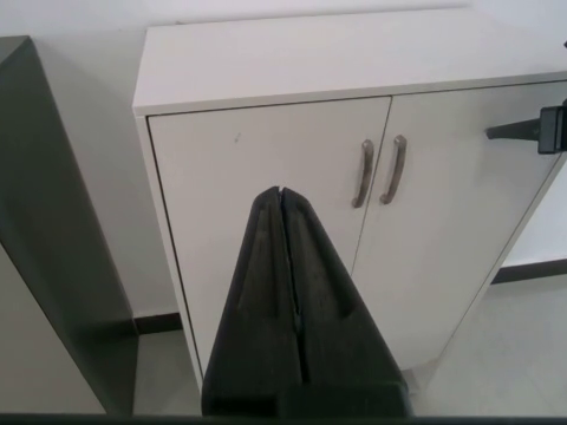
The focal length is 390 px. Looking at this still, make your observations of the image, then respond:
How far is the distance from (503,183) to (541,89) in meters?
0.15

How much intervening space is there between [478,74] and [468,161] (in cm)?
12.2

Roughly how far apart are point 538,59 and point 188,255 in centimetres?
54.5

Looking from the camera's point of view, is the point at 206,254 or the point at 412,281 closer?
the point at 206,254

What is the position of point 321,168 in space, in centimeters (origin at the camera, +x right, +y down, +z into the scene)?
(4.7, -5.6, 50.0)

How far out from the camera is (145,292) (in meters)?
0.97

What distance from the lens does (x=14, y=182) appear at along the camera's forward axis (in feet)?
1.54

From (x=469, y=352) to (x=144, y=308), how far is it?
90.0 cm

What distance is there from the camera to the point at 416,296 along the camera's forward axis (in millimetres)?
804

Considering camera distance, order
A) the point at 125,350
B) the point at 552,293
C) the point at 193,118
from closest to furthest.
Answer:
1. the point at 193,118
2. the point at 125,350
3. the point at 552,293

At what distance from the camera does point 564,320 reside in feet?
4.03

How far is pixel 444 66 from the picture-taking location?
0.53m

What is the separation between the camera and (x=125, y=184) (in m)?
0.76

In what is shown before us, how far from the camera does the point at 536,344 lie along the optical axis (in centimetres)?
116.1

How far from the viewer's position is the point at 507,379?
42.10 inches

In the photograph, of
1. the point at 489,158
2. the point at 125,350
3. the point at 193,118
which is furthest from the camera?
the point at 125,350

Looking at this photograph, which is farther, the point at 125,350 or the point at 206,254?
the point at 125,350

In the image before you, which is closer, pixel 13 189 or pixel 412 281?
pixel 13 189

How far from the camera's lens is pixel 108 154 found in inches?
28.17

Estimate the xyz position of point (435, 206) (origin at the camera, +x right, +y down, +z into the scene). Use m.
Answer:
(0.236, -0.010, 0.630)

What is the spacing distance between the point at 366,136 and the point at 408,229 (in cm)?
22.6

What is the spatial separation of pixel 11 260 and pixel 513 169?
2.356 feet

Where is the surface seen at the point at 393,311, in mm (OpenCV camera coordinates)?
(227, 205, 822)
